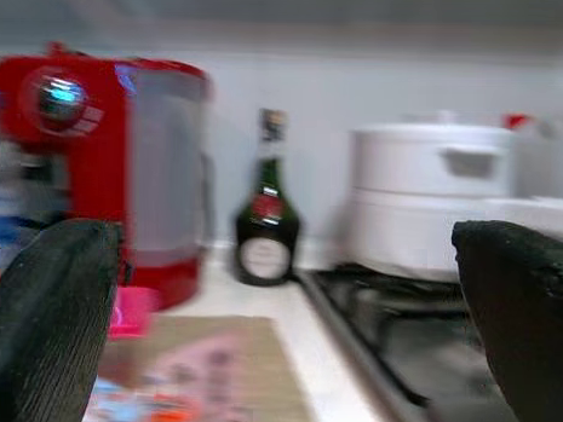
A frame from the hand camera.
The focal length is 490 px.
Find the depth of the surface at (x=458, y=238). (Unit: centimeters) 10.4 cm
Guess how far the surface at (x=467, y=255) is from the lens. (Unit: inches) 3.9 in
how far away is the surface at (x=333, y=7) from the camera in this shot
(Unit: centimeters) 76.7 cm
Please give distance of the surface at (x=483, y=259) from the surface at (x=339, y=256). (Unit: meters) 0.674 m
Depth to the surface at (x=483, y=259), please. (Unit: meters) 0.093 m
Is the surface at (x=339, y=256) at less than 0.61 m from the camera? nope
